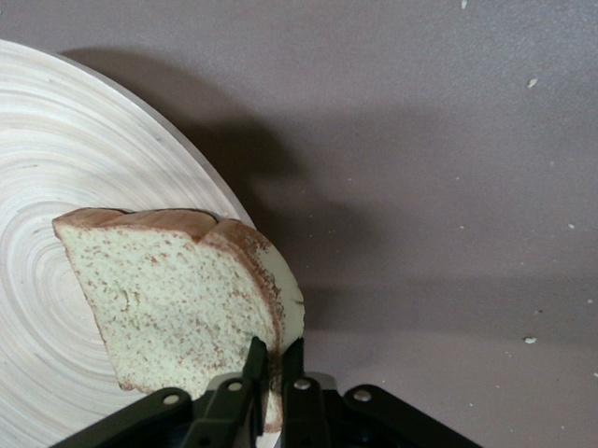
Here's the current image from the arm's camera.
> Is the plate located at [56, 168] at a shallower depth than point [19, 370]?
Yep
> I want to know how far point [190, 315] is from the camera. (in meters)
Approximately 0.168 meters
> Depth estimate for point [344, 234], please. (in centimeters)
Approximately 18.4 centimeters
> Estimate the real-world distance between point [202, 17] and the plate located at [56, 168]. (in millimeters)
Approximately 110 millimeters
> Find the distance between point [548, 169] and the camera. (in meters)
Approximately 0.150 meters
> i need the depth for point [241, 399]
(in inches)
Approximately 4.4 inches
